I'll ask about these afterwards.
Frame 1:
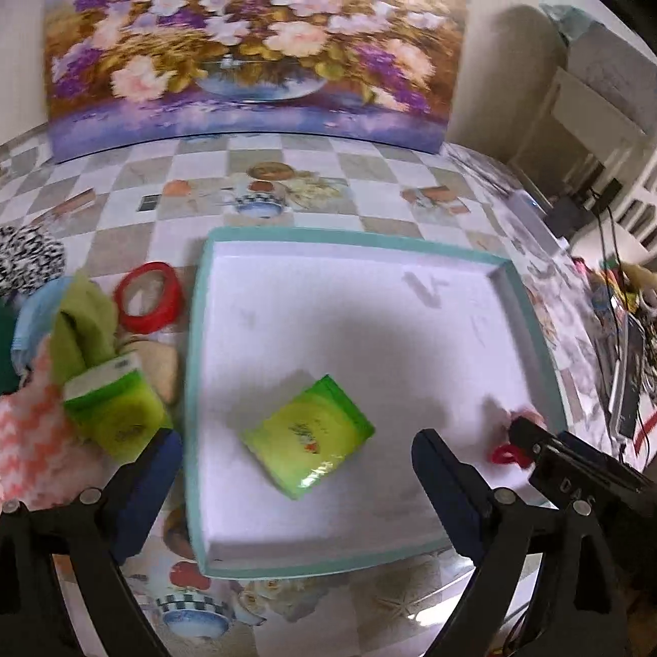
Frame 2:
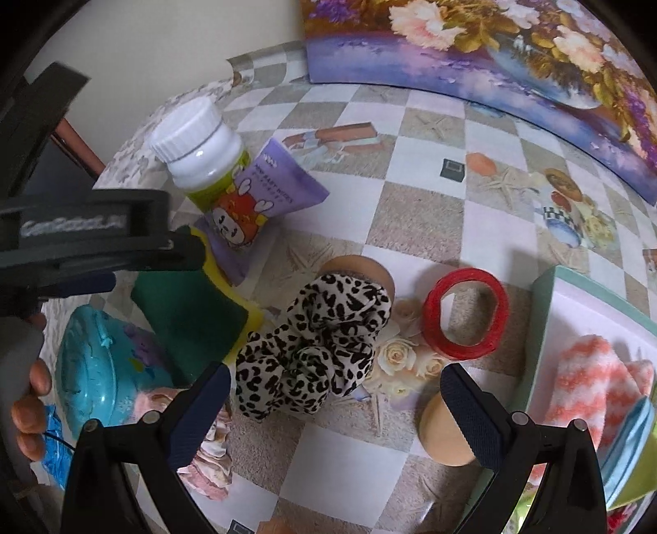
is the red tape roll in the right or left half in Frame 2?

right

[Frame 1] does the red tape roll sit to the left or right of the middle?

left

